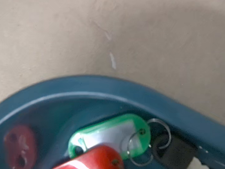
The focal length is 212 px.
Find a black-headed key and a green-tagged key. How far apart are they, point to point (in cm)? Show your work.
Black-headed key: pixel (177, 154), depth ≈ 11.4 cm
Green-tagged key: pixel (108, 135), depth ≈ 11.9 cm
Difference in the image plane ≈ 3.8 cm
Depth difference = 11.9 − 11.4 = 0.5 cm
Total distance = √(difference in the image plane² + depth difference²) = √(3.8² + 0.5²) = 3.8 cm
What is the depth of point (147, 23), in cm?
12.5
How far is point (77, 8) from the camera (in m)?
0.132
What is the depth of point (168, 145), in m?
0.115
